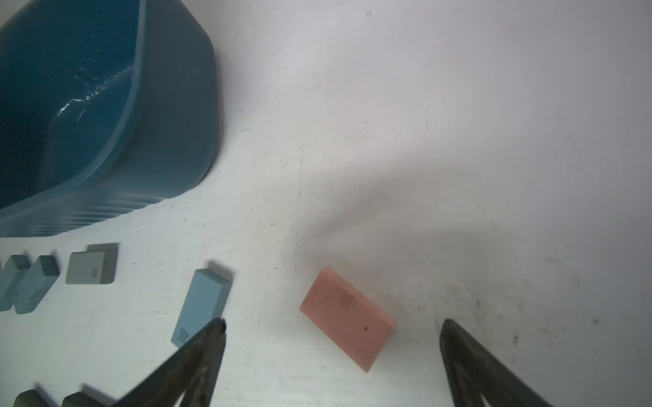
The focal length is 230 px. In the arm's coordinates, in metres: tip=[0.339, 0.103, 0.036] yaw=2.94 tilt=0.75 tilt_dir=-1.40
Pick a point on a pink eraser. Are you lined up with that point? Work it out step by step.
Pink eraser: pixel (347, 317)
Going straight down, the gripper lands at: (342, 319)
Error right in the picture ≈ 0.002 m
Error up in the picture ≈ 0.001 m
Picture right, in the arm's axes = (cos(yaw), sin(yaw)) = (cos(2.94), sin(2.94)) = (-0.980, 0.200)
Picture up, in the arm's axes = (-sin(yaw), cos(yaw)) = (-0.200, -0.980)
Move = error right · picture right + error up · picture up = 0.002 · (-0.980, 0.200) + 0.001 · (-0.200, -0.980) = (-0.002, -0.001) m
New position = tip + move = (0.339, 0.103) + (-0.002, -0.001) = (0.337, 0.102) m
Distance to move = √((-0.002)² + (-0.001)²) = 0.002 m
Lined up (within 0.02 m)? 0.002 < 0.02, so yes
